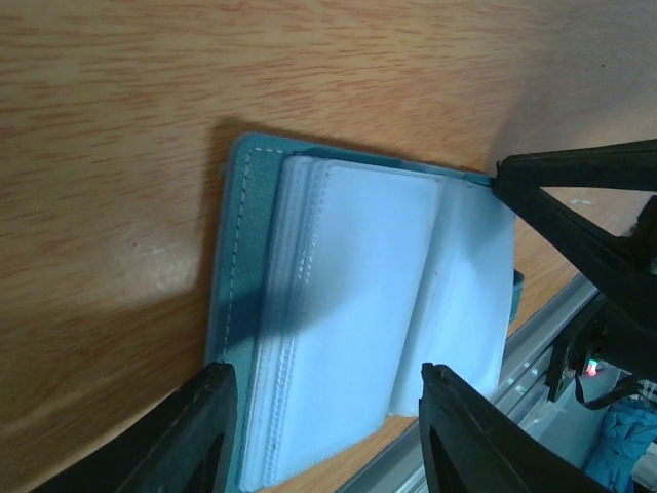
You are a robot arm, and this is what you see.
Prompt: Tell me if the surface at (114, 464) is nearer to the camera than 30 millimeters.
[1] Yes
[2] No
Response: 2

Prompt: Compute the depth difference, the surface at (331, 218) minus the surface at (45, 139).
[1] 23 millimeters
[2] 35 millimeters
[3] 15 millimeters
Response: 2

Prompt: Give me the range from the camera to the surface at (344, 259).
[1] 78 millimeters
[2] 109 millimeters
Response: 2

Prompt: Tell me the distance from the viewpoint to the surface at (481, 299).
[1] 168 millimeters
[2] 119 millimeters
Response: 1

